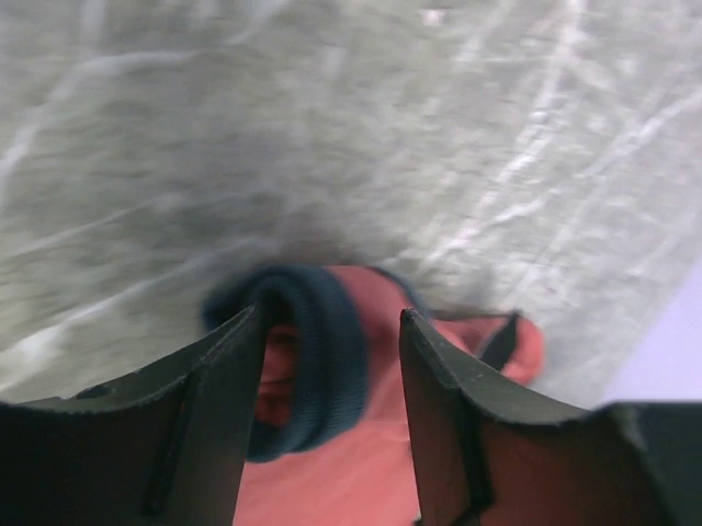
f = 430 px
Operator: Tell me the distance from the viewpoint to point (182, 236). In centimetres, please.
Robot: 15.3
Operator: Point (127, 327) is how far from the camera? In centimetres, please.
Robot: 15.9
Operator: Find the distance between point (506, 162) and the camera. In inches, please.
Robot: 9.2
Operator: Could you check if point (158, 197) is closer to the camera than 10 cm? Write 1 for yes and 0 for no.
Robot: 0
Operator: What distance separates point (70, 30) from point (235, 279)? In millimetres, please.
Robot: 97
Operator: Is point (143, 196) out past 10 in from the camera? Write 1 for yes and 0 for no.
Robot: 0
